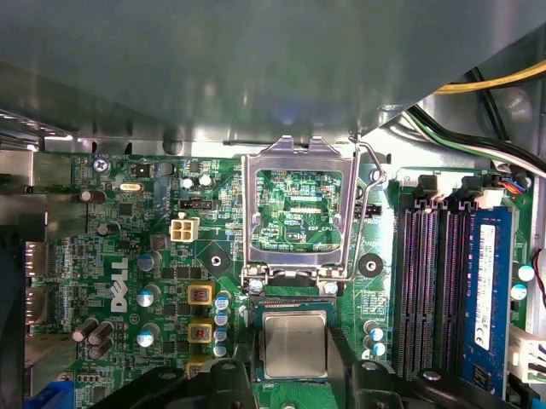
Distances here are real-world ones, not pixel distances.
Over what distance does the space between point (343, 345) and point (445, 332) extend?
0.060m

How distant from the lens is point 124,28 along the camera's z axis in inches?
2.24

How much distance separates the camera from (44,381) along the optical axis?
0.457ft

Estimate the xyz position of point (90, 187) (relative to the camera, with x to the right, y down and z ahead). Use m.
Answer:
(-0.089, -0.010, 0.162)

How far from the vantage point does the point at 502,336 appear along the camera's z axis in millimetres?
136

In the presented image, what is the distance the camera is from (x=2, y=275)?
0.340 ft

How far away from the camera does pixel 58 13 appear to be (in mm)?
53

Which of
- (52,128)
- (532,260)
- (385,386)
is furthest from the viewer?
(532,260)

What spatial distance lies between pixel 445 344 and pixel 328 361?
0.060 meters

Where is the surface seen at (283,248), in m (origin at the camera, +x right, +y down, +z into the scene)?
(0.005, 0.020, 0.166)

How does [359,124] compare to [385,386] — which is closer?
[385,386]

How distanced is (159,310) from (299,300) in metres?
0.069

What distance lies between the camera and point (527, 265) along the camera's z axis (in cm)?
16.1

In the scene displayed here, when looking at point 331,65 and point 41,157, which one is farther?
point 41,157

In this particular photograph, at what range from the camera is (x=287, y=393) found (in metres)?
0.167

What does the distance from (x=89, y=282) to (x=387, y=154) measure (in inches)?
6.38

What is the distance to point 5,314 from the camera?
0.356 ft

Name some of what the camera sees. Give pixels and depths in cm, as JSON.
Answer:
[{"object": "green motherboard", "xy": [170, 282], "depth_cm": 16.5}]
